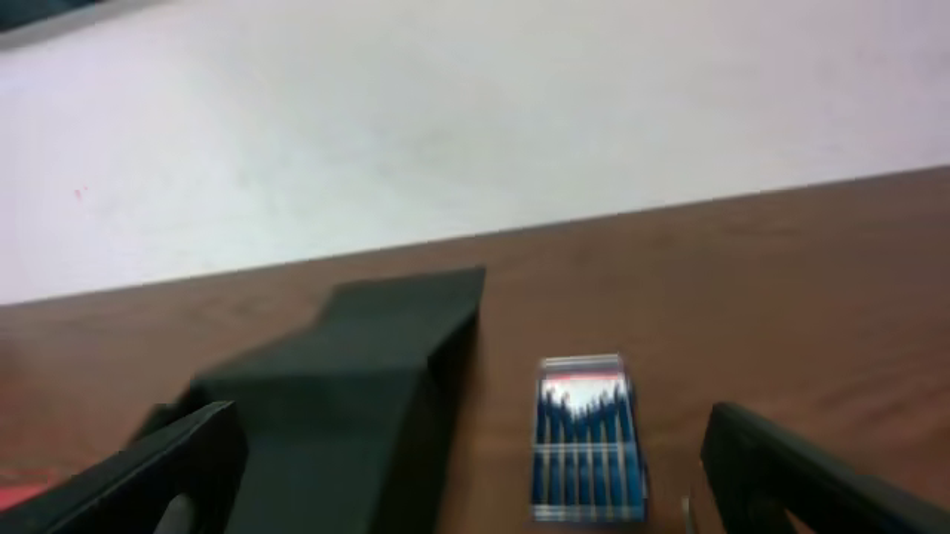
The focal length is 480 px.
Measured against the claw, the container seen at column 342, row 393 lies left.
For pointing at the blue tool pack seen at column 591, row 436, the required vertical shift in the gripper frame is down.
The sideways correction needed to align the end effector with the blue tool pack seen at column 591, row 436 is 3.3 inches right.
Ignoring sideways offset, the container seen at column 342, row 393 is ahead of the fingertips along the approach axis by 8.6 inches.
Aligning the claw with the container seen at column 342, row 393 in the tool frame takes 3.9 inches left and 6.7 inches down.
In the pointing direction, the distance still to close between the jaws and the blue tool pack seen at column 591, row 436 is 7.3 inches.
